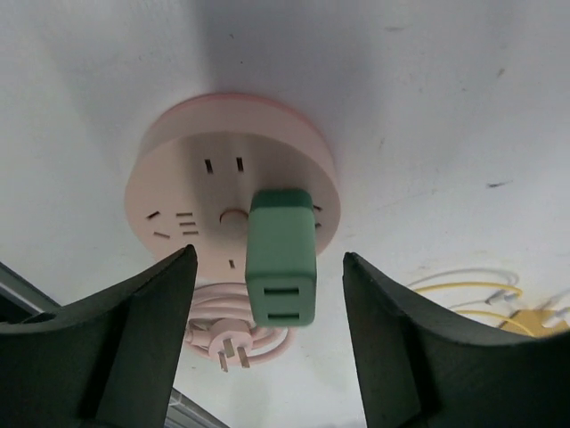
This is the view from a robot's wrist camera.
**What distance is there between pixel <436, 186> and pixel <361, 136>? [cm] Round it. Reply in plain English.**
Approximately 6 cm.

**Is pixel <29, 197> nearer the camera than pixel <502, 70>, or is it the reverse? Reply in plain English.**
The nearer one is pixel <502, 70>.

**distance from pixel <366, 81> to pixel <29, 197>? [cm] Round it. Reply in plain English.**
Straight line: 18 cm.

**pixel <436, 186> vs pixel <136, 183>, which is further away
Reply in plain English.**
Pixel <436, 186> lies farther out.

